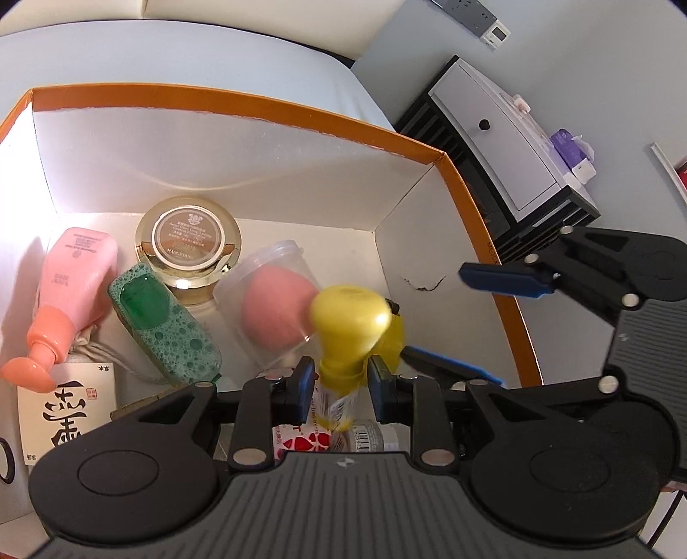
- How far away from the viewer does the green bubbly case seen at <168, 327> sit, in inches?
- Around 5.7 in.
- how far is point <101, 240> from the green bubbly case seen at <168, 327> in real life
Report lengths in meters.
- approx 0.070 m
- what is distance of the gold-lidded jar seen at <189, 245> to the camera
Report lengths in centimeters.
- That's 18.9 cm.
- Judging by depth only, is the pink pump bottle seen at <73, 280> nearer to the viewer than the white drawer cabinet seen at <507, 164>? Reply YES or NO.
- YES
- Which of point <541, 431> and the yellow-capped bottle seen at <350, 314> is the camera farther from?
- I'd go with the yellow-capped bottle seen at <350, 314>.
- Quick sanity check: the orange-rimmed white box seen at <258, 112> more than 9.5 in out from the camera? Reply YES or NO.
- NO
